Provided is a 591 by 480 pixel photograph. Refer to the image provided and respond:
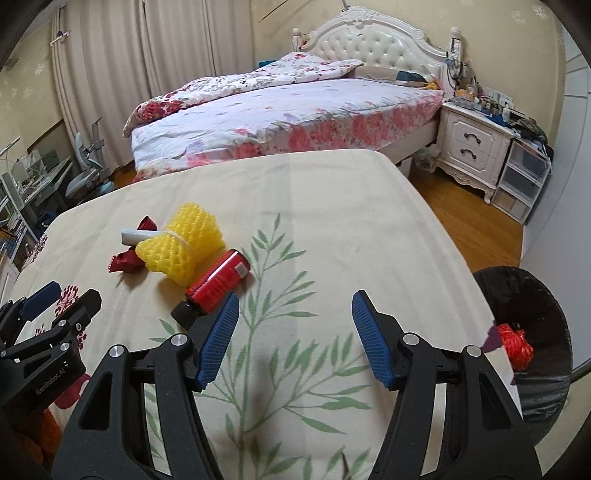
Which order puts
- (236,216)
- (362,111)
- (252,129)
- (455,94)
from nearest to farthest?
(236,216) → (252,129) → (362,111) → (455,94)

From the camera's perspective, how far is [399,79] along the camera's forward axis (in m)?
1.175

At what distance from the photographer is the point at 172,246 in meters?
0.151

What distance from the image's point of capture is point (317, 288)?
0.168 meters

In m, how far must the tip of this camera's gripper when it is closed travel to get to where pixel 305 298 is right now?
0.035

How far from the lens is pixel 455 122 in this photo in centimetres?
106.5

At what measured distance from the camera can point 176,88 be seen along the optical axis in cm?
191.8

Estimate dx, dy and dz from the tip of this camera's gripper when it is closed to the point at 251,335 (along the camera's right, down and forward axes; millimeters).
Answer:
(-32, 30, 16)

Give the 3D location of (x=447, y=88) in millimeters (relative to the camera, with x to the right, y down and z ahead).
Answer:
(1169, -1158, 1173)

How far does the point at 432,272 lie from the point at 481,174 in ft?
5.091

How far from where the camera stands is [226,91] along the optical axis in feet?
3.316

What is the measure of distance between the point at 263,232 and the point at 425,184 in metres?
1.490

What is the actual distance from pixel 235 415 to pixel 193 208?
0.156 m

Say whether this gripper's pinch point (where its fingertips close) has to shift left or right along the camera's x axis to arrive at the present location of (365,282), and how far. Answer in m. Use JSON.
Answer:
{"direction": "right", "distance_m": 0.051}

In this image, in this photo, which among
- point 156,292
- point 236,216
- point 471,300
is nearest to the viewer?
point 471,300

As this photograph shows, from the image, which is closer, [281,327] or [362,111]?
[281,327]

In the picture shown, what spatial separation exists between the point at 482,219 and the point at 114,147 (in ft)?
11.280

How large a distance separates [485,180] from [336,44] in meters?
1.862

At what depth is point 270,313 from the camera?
156 millimetres

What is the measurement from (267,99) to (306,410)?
94.0 centimetres

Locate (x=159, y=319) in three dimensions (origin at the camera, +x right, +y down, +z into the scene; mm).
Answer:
(-113, 67, 154)

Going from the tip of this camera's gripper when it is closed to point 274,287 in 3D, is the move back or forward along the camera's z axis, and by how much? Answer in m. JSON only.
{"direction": "forward", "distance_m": 0.043}

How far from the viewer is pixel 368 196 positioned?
24.0 centimetres

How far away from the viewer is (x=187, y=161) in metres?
0.410

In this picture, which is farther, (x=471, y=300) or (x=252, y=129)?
(x=252, y=129)

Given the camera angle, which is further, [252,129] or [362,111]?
[362,111]

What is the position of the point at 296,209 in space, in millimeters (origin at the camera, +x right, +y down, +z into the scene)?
(1, -31, 236)
